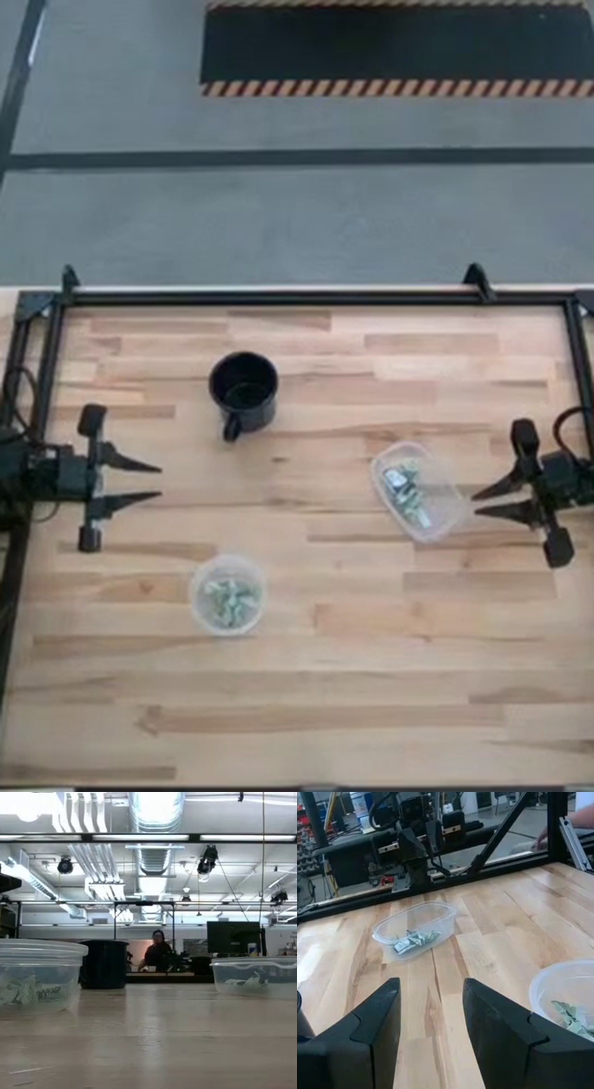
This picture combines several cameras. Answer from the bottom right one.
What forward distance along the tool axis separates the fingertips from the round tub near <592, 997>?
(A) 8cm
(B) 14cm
B
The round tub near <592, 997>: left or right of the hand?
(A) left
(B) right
B
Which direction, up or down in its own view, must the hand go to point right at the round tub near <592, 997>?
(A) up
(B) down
B
